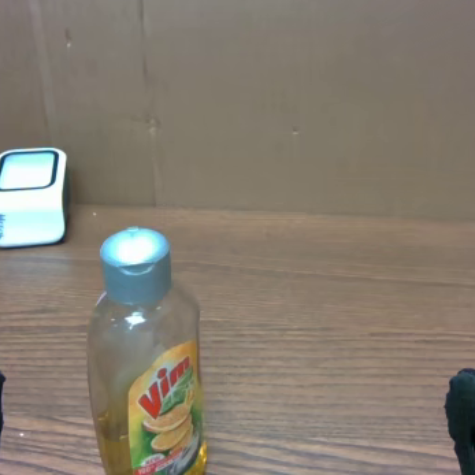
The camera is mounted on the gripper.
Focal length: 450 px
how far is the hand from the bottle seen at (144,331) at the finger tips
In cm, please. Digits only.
11.7

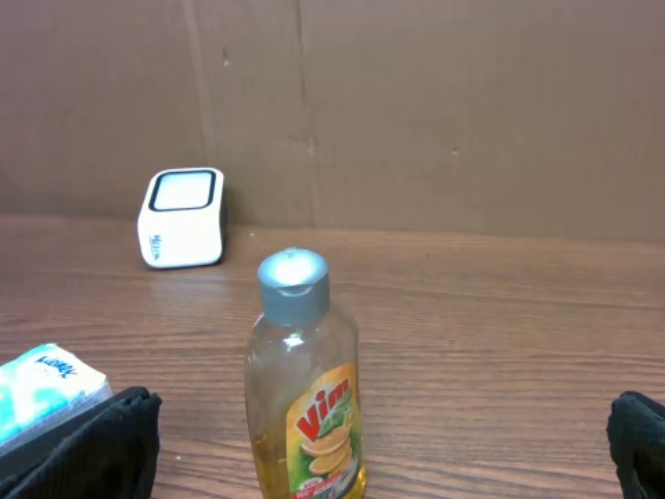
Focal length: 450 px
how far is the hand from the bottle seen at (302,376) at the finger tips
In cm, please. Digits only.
12.0

